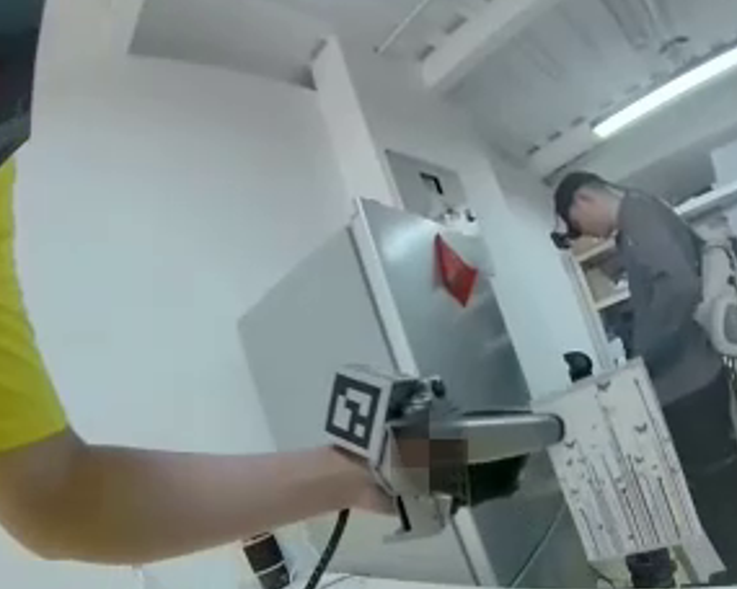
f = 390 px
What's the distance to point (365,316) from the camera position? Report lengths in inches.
32.4in
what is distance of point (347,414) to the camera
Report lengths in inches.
12.1in
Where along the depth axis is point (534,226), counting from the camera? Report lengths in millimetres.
3038mm
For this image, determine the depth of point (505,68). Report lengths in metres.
2.531m
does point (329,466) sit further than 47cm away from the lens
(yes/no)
no
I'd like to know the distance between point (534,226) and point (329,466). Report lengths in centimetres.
311.1cm
